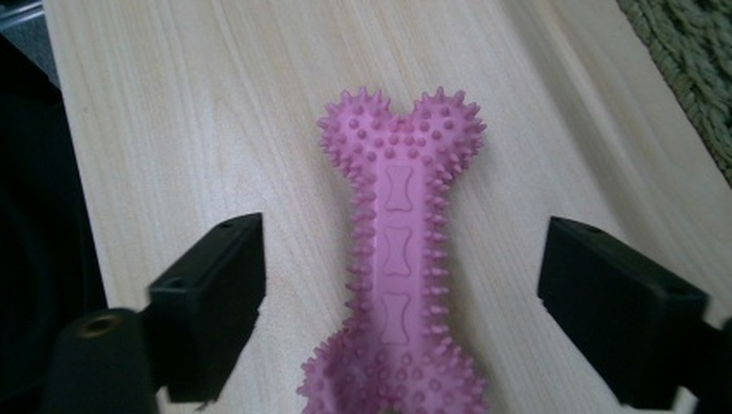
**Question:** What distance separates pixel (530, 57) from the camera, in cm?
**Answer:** ~15.7 centimetres.

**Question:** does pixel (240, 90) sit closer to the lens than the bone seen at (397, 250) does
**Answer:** No.

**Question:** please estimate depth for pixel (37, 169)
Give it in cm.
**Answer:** ~24.5 centimetres.

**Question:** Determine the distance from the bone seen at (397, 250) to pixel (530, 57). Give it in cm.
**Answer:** ~10.4 centimetres.

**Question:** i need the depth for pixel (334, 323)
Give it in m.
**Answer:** ~0.144 metres.

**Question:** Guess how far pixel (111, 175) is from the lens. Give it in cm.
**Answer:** ~16.4 centimetres.

